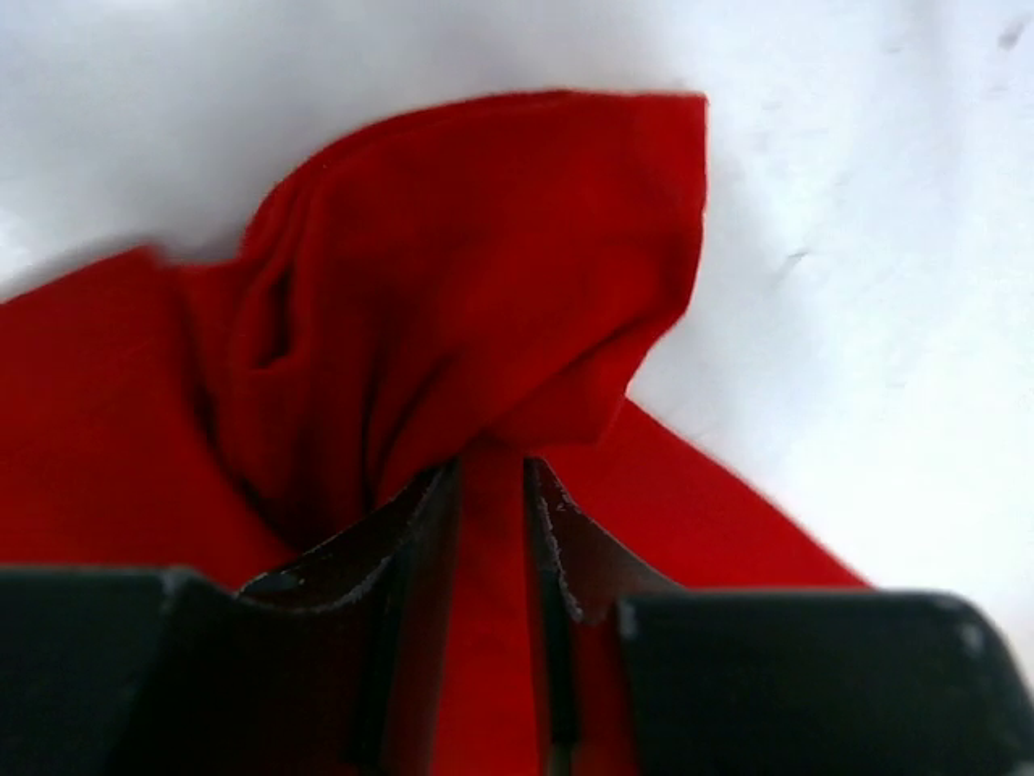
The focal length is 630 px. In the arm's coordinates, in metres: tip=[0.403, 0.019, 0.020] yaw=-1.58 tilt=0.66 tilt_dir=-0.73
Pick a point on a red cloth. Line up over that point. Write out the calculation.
Red cloth: at (458, 283)
Where the gripper would land: (476, 453)
Gap right in the picture ≈ -0.005 m
Gap up in the picture ≈ 0.043 m
Picture right, in the arm's axes = (cos(yaw), sin(yaw)) = (cos(-1.58), sin(-1.58)) = (-0.009, -1.000)
Picture up, in the arm's axes = (-sin(yaw), cos(yaw)) = (1.000, -0.009)
Move = gap right * picture right + gap up * picture up = -0.005 * (-0.009, -1.000) + 0.043 * (1.000, -0.009) = (0.043, 0.005) m
Goal = tip + move = (0.403, 0.019) + (0.043, 0.005) = (0.446, 0.024) m
Length of the move = sqrt(0.043^2 + 0.005^2) = 0.043 m
Lined up before the move (within 0.02 m)? 0.043 >= 0.02, so no
